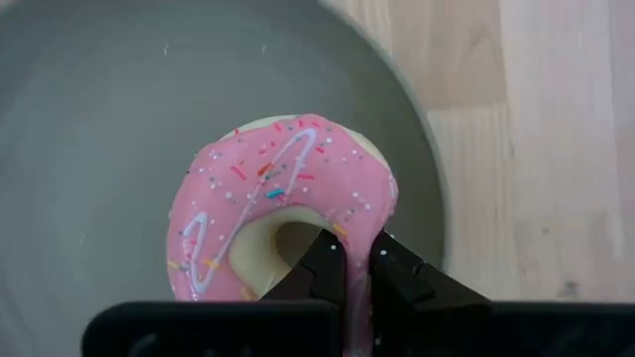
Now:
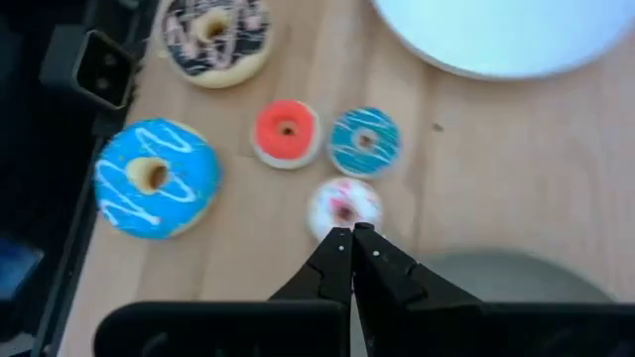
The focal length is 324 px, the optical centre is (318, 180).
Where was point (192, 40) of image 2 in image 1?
out of view
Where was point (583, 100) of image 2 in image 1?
out of view
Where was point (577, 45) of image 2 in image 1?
out of view
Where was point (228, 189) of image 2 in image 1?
out of view
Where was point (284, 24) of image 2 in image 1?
out of view
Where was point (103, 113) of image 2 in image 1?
out of view
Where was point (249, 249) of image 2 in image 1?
out of view
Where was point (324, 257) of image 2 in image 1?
on the gripper
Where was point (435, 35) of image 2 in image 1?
out of view
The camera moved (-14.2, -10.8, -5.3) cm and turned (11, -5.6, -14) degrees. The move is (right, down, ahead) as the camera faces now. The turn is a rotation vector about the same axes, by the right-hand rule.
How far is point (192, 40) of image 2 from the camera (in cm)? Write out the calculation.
Match in image 1: out of view, so can't triangulate
Depth ~ 22.2 cm
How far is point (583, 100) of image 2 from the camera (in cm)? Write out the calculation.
Match in image 1: out of view, so can't triangulate
Depth ~ 22.3 cm
